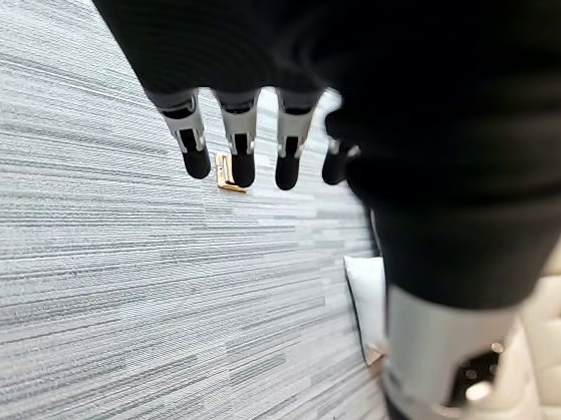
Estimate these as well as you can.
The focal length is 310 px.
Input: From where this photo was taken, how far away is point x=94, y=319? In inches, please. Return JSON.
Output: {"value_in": 23.7}
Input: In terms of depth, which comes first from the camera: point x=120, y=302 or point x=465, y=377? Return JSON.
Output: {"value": "point x=465, y=377"}
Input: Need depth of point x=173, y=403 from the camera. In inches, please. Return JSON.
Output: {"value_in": 26.1}
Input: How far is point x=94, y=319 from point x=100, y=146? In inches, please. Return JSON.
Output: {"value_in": 13.9}
